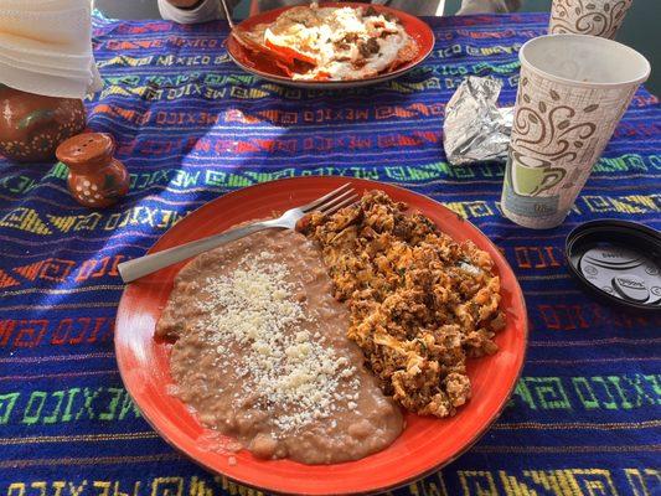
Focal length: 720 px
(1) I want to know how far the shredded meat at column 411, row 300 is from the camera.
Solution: 46.3 centimetres.
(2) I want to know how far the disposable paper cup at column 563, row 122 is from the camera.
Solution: 50.2 centimetres.
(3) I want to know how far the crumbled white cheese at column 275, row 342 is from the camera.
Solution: 45.8 centimetres.
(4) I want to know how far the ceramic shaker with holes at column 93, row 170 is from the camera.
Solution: 57.4 centimetres.
